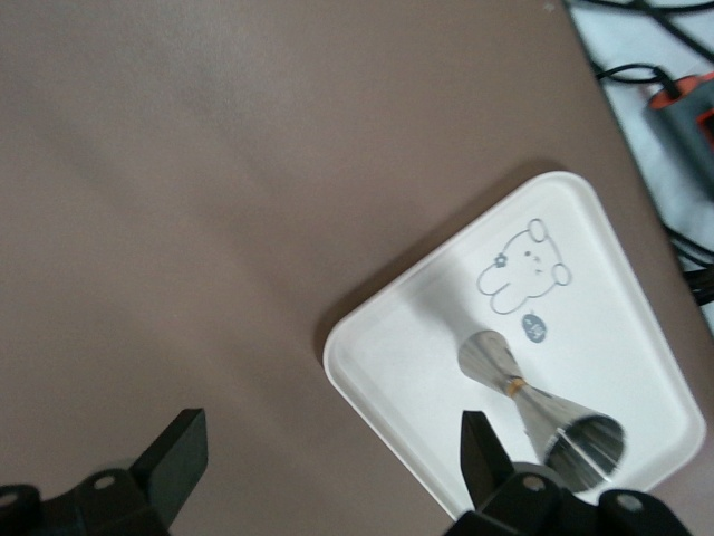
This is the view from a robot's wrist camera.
Give the pixel coordinates of the tray. If it isn't there, say "None".
column 601, row 290
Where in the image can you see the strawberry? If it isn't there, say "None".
None
Where in the image do you see the jigger, and how far from the camera (in centimeters)? If it isn't there, say "None".
column 537, row 396, 25.2 cm
